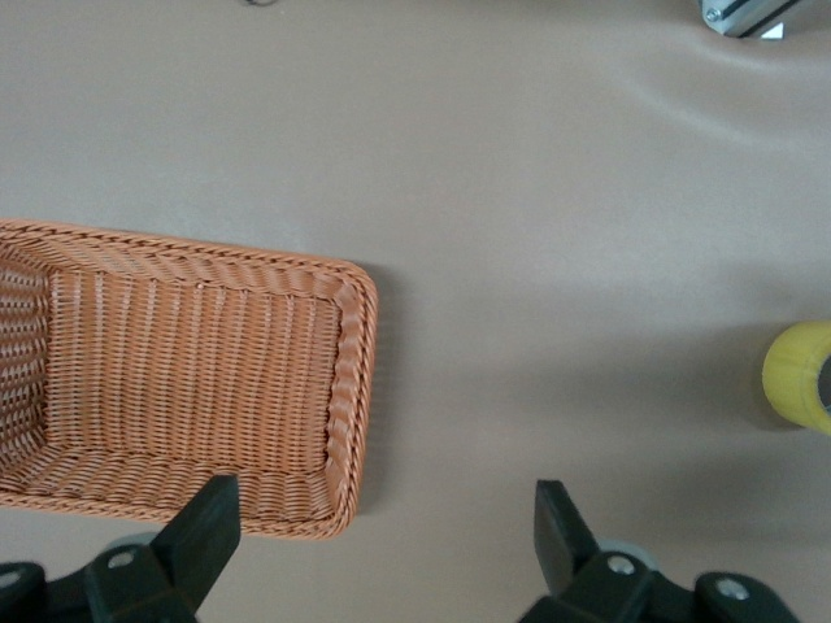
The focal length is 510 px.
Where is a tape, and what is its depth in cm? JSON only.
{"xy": [799, 375], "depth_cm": 46.5}
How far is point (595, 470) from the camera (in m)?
0.510
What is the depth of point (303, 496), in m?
0.470
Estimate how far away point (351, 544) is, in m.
0.505
